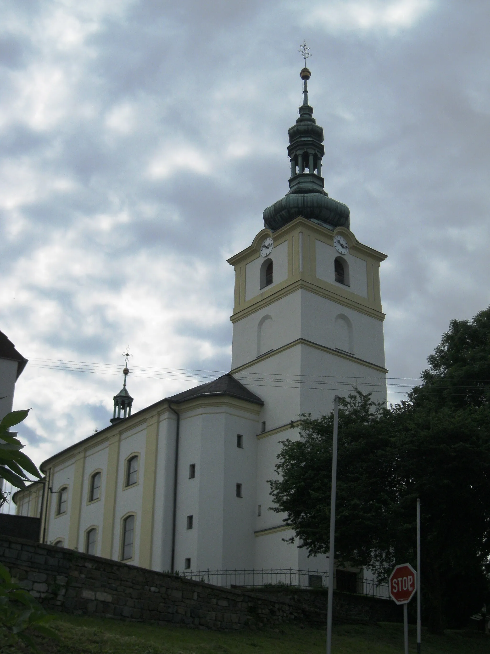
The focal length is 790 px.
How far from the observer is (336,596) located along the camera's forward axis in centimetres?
2866

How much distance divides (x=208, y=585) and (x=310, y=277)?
74.7 feet

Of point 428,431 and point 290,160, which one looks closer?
point 428,431

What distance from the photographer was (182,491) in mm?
36500

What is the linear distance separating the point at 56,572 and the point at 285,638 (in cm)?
661

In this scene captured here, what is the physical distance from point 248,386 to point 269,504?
22.8 feet

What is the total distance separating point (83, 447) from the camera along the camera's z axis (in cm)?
4634

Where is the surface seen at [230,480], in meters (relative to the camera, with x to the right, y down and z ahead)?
(-0.68, 6.94, 35.84)

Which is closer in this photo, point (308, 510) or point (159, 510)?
point (308, 510)

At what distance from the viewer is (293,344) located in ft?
127

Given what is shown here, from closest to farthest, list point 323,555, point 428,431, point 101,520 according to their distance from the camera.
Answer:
point 428,431
point 323,555
point 101,520

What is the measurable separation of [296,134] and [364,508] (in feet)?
93.8

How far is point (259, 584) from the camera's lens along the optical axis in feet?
111

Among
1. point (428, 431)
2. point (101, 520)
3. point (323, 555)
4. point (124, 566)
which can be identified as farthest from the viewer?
point (101, 520)

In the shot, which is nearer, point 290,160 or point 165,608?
point 165,608

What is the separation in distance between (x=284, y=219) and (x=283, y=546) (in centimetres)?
1843

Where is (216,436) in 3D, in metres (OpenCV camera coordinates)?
(-1.32, 5.07, 36.59)

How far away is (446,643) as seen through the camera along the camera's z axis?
24.6 meters

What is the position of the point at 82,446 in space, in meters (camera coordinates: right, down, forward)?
(-9.54, 6.99, 46.47)

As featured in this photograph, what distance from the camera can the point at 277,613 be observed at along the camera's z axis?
71.0ft

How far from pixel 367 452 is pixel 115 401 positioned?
36628 mm

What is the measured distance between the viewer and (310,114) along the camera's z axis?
161 feet

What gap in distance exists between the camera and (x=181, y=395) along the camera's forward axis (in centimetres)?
4259
